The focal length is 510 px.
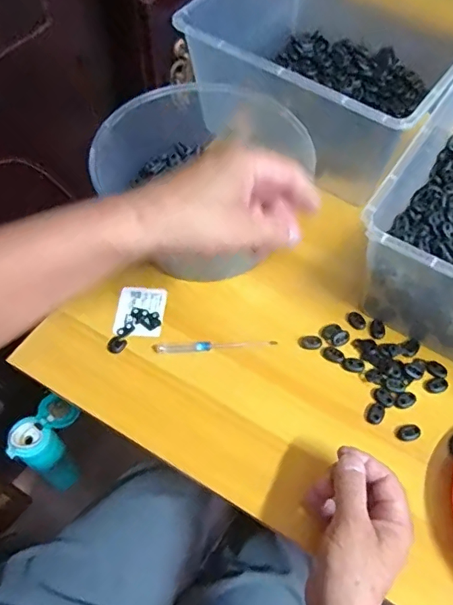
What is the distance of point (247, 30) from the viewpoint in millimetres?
733

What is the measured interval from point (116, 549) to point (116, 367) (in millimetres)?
187

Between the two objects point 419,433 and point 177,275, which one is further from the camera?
point 177,275

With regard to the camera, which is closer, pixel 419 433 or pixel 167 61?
pixel 419 433

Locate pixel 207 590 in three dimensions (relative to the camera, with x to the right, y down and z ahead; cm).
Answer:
(-2.1, 31.3, 53.8)

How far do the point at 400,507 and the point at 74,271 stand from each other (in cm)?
29.8

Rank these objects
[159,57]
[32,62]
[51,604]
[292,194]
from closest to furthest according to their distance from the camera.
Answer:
[292,194] → [51,604] → [32,62] → [159,57]

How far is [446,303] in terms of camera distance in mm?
545

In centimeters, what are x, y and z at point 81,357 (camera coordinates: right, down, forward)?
(-14.5, 5.6, 51.8)

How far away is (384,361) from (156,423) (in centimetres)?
23.9

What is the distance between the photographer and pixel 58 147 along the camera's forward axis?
0.606 m

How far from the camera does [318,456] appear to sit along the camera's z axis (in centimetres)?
47.2

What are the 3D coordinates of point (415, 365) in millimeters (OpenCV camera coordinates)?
(194, 65, 518)

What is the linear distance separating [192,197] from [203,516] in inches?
15.11

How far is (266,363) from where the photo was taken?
52.2cm

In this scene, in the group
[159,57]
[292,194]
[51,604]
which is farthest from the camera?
[159,57]

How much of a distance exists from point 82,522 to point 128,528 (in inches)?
2.01

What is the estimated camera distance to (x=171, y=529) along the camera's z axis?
54.5 centimetres

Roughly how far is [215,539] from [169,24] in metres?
0.597

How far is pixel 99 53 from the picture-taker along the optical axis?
575 millimetres

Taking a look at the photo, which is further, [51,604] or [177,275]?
[177,275]

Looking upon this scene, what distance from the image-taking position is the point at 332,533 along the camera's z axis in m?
0.367

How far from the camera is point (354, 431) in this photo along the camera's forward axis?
1.589 feet
